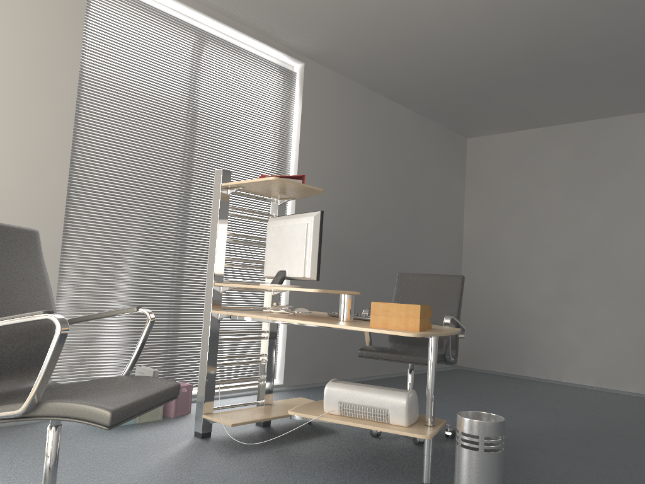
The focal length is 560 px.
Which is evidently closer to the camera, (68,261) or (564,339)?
(68,261)

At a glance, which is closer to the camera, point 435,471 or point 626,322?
point 435,471

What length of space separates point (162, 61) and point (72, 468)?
110 inches

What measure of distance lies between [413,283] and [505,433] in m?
1.17

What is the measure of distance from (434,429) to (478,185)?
5110 mm

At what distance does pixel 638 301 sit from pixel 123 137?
17.2 feet

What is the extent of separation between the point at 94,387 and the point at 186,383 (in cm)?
219

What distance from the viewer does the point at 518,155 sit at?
6881 mm

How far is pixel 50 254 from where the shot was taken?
134 inches

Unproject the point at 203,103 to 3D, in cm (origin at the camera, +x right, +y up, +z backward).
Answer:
(-93, 108, -434)

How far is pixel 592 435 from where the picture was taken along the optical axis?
388 cm

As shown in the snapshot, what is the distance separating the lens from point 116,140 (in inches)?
150

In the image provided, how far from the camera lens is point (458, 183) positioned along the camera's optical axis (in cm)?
719

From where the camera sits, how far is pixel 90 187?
367 centimetres

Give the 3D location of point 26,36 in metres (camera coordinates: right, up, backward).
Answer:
(-1.76, 1.22, -3.31)

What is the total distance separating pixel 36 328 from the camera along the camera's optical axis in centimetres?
192

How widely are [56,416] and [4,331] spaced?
427mm

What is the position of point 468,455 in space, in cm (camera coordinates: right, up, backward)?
(63, -93, -242)

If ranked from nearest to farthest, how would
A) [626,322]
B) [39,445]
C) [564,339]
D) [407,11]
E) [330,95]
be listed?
[39,445], [407,11], [330,95], [626,322], [564,339]

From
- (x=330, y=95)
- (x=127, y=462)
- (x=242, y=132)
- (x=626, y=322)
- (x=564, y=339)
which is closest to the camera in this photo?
(x=127, y=462)

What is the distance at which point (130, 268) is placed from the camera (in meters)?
3.87

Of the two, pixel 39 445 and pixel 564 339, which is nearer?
pixel 39 445

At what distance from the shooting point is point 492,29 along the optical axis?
4.36 meters
